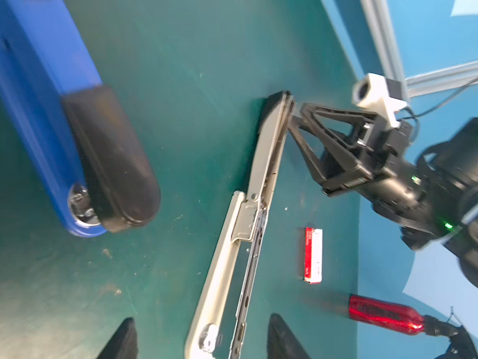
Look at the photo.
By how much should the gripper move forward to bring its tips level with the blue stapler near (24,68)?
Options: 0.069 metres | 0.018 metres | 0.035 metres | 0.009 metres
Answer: 0.069 metres
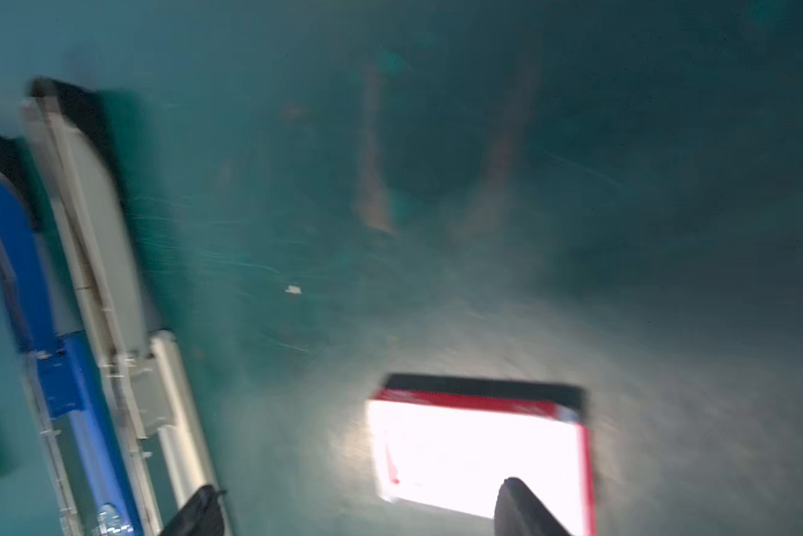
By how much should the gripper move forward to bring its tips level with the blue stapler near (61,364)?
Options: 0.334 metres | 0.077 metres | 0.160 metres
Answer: 0.160 metres
